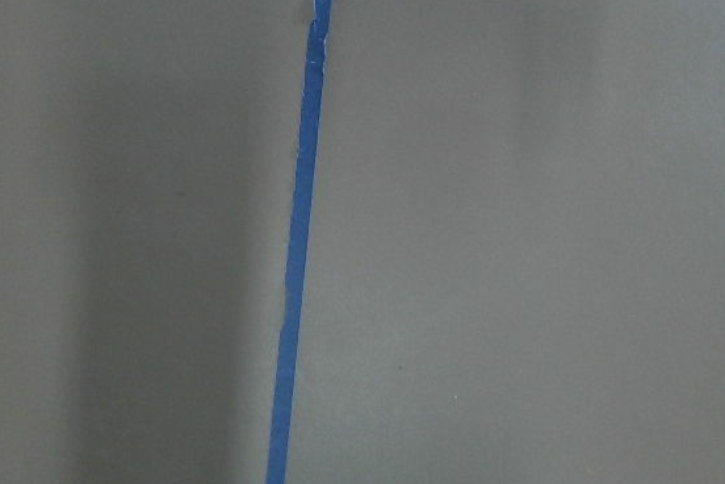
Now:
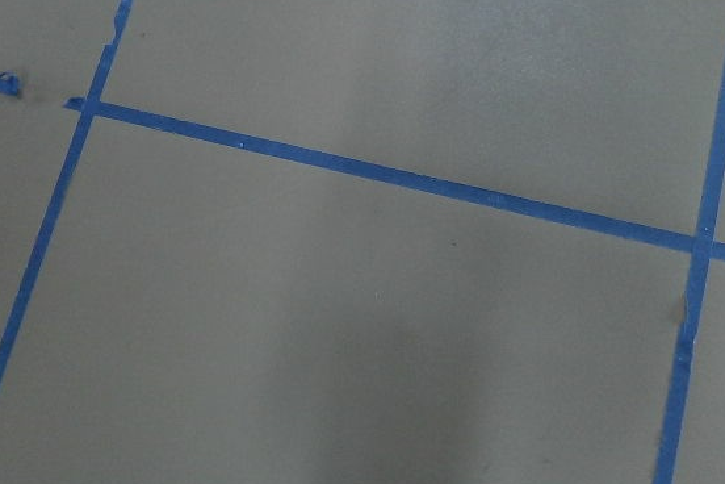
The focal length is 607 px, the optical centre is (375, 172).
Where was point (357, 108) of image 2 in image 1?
out of view
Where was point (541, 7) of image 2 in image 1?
out of view
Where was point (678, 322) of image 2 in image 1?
[307, 22]
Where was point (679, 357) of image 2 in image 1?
[311, 60]
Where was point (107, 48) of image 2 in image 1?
out of view
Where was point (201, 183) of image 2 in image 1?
out of view
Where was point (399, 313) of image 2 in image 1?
out of view
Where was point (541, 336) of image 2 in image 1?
[159, 60]
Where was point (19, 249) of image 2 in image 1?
out of view
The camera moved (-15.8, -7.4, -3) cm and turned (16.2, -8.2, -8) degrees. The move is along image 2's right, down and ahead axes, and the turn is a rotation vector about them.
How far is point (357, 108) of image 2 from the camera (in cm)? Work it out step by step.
In image 1: out of view, so can't triangulate
Depth ≈ 39.4 cm
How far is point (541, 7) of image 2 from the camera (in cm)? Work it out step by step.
In image 1: out of view, so can't triangulate
Depth ≈ 39.3 cm
